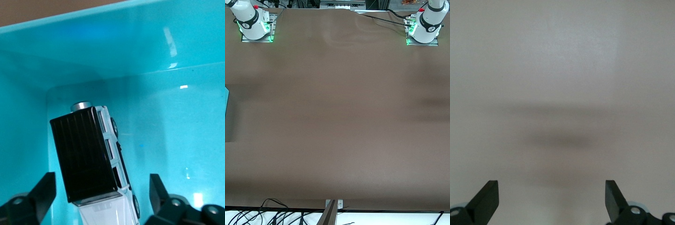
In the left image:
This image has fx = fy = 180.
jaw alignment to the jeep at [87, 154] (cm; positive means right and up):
(-1, +3)
